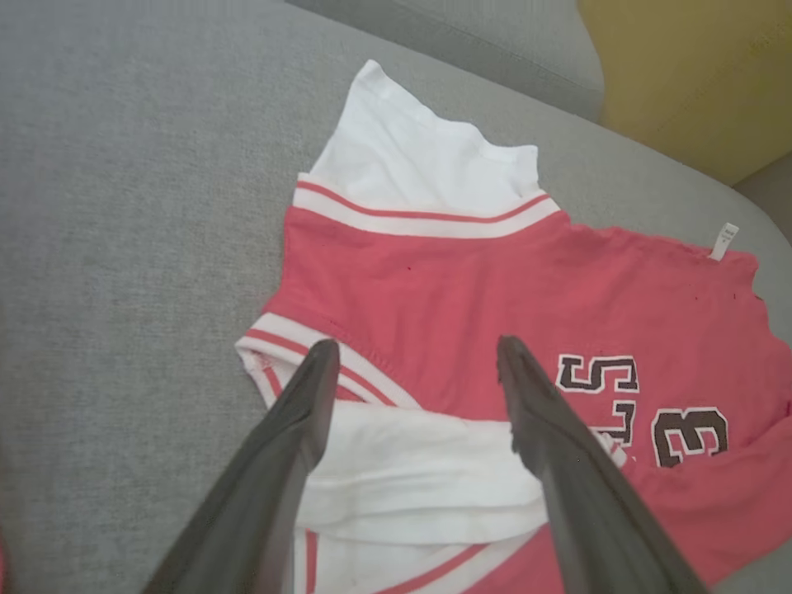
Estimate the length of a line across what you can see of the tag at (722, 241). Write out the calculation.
Physical size: about 3.3 cm
Edges: (713, 258), (733, 224)
Apparent size = sqrt((733 - 713)^2 + (258 - 224)^2) = 39 px
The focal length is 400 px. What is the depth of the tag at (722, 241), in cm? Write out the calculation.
Distance = focal length * physical size / apparent size = 400 * 3.3 / 39 = 33.8 cm
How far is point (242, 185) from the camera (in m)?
0.186
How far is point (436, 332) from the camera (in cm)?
19.5
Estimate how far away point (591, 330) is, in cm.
24.6
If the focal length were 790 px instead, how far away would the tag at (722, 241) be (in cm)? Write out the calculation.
Distance = focal length * physical size / apparent size = 790 * 3.3 / 39 = 66.8 cm
